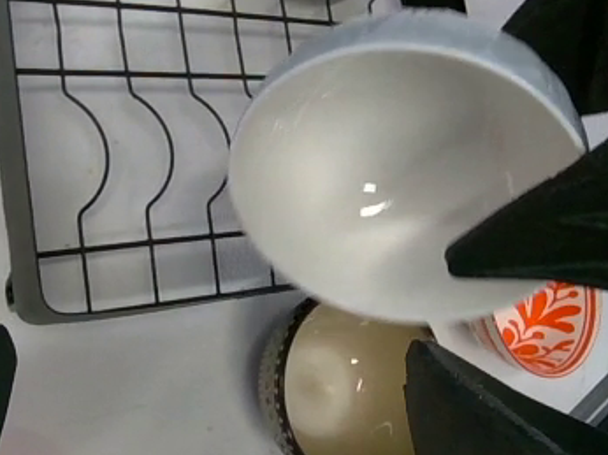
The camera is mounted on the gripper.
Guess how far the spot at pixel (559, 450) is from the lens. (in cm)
9 cm
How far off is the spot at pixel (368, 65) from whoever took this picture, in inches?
8 in
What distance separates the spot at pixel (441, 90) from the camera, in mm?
208 mm
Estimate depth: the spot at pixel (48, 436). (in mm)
321 mm
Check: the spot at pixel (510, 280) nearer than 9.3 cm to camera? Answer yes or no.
no
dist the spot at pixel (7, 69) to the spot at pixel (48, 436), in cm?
17 cm
